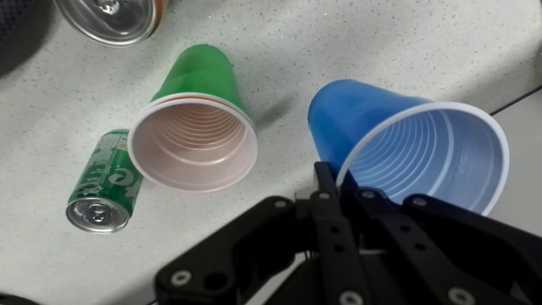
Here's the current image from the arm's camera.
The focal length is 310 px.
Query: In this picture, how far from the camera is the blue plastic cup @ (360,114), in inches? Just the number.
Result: 6
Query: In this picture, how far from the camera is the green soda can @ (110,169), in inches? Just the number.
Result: 12
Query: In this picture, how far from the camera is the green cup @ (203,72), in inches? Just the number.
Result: 9
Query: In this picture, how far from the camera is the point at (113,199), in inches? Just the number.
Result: 11
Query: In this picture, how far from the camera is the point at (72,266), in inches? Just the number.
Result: 21
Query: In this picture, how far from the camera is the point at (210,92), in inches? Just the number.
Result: 8
